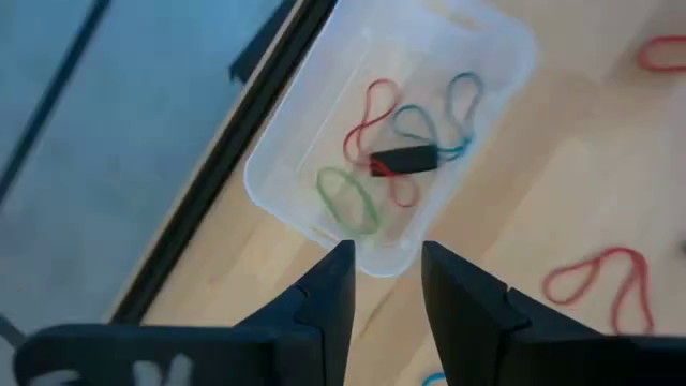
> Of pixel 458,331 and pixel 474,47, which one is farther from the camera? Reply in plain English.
Pixel 474,47 is the more distant one.
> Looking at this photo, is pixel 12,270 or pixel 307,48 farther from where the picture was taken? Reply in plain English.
It's pixel 12,270.
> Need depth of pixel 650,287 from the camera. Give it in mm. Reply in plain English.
The camera is 279 mm from pixel 650,287.
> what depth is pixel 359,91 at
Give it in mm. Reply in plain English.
Maybe 321 mm.
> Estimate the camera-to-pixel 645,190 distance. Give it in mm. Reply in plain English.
Around 282 mm.
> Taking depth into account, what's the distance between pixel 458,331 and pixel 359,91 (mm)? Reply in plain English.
Roughly 276 mm.
